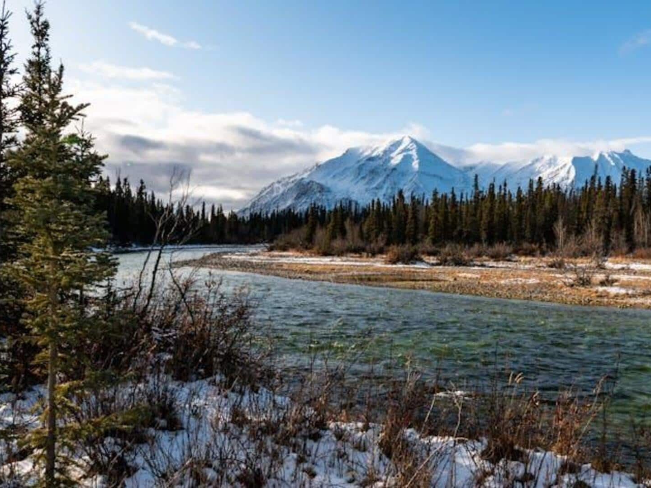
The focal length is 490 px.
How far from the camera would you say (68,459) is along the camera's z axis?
13.2ft

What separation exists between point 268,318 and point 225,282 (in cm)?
1316

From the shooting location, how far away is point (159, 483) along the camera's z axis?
178 inches

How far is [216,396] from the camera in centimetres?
667

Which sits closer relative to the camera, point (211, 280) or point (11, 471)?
point (11, 471)

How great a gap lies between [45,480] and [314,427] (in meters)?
3.18

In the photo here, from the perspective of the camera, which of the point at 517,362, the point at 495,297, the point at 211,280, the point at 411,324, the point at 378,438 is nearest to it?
the point at 378,438

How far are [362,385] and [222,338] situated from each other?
295 cm

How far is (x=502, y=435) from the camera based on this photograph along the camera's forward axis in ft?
19.1

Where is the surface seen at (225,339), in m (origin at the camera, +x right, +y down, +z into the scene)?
(-1.88, 1.80, 9.20)

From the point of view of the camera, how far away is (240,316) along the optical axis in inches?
376

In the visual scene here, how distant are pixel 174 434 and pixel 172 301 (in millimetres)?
5437

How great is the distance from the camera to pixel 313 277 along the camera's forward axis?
39706mm

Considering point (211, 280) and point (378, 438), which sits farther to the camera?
point (211, 280)

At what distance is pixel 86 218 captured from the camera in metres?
3.90

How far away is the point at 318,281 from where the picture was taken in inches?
1475

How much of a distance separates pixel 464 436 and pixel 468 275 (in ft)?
119

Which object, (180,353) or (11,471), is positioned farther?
(180,353)

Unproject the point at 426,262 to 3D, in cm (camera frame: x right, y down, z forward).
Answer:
(1204, 223, 5902)

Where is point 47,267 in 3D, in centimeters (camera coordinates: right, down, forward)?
(-223, 19, 390)

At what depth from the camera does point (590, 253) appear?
46.0 m

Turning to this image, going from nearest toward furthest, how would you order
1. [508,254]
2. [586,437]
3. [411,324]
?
[586,437] → [411,324] → [508,254]

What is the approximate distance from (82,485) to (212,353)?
438cm
